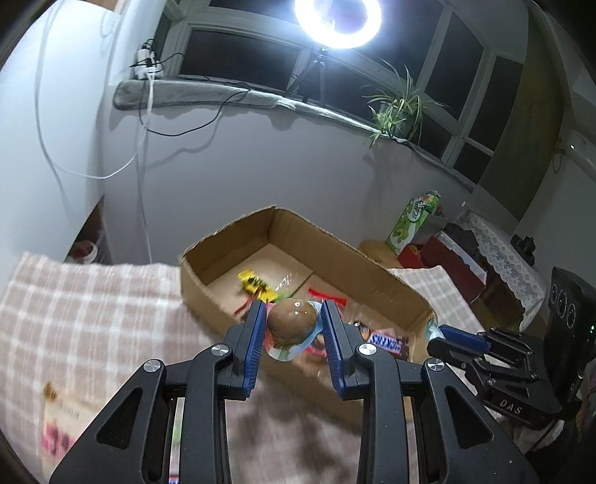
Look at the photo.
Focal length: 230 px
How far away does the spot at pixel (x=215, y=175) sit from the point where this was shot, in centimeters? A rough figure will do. about 59 centimeters
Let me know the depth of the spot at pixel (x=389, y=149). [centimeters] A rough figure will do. about 68 centimeters
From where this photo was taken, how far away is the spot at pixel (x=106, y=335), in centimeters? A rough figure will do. about 16 centimeters
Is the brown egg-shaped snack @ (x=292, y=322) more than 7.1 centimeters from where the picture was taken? yes
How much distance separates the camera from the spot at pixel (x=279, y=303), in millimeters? about 119 millimeters
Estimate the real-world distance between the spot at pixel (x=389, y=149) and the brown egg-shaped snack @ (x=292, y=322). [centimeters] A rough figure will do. about 76 centimeters
